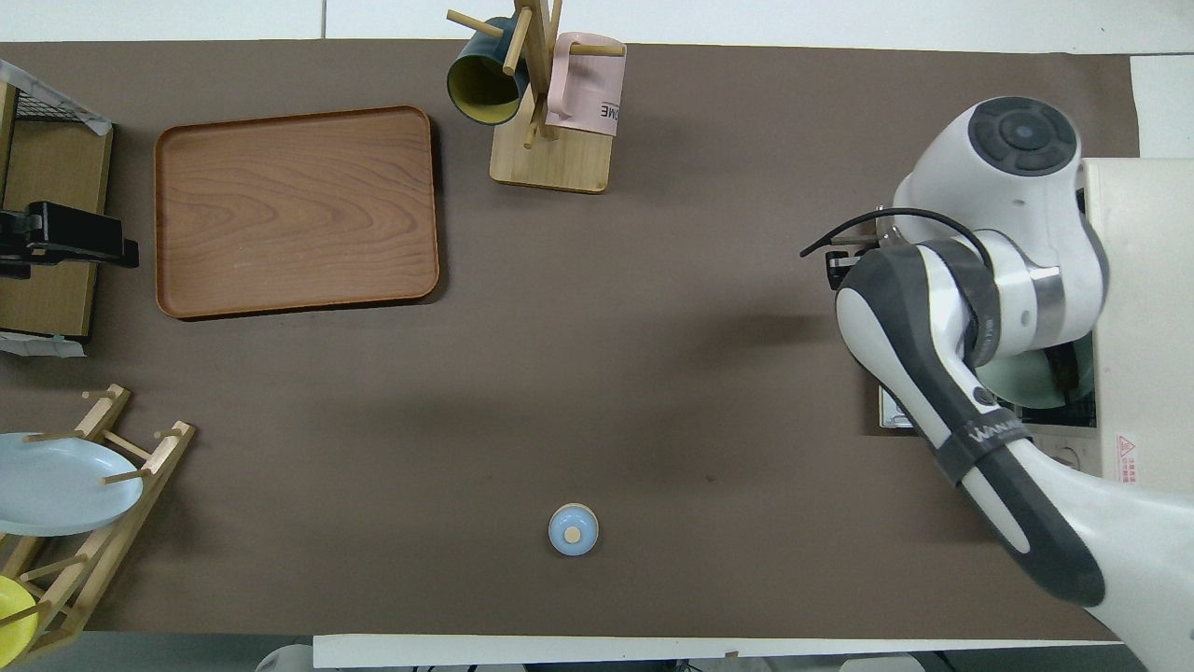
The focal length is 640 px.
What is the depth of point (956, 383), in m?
0.404
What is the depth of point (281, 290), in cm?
84.8
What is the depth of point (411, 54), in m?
0.882
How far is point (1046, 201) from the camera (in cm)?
41.9
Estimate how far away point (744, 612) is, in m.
0.818
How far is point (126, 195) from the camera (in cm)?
87.5
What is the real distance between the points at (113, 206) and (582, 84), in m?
0.679
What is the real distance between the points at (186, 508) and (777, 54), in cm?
99.4
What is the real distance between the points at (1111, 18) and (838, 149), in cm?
43.3
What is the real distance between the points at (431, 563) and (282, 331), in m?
0.362
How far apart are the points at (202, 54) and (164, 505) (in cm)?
61.0
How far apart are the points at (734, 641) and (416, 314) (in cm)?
59.3
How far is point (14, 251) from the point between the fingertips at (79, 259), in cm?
8.8
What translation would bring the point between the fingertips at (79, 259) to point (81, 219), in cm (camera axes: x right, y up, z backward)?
6.6, 1.8, 8.0
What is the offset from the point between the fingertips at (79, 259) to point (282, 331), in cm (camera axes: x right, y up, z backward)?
-0.5, -5.5, -33.7
